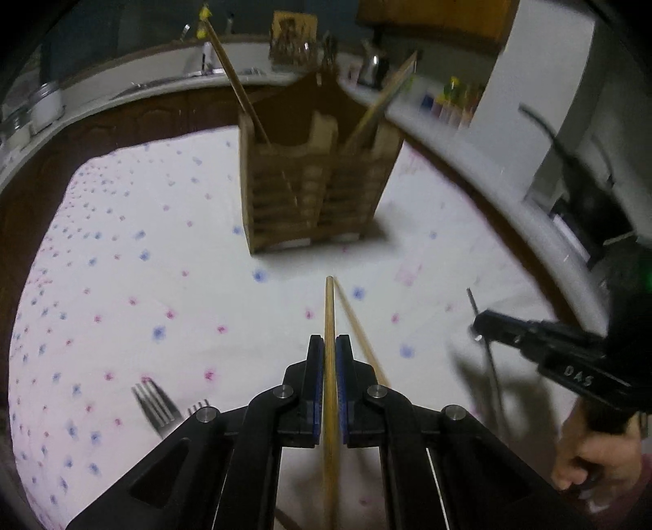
For the spot at pixel [440, 341] versus the spot at pixel [274, 367], the deeper object is the spot at pixel [440, 341].
Measured point to point, the spot at pixel [440, 341] and the spot at pixel [236, 161] are 39.0 cm apart.
The distance between the lens and the spot at pixel [214, 281] is 22.5 cm.
From the lens, the spot at pixel [236, 283] is about 22.9 cm away.
The distance from the camera to the spot at pixel [188, 140] is 38.3 cm.
Measured from the camera, the spot at pixel [208, 139] is 39.1 cm away.
Looking through the camera, the spot at pixel [236, 161] is about 35.9 cm away.
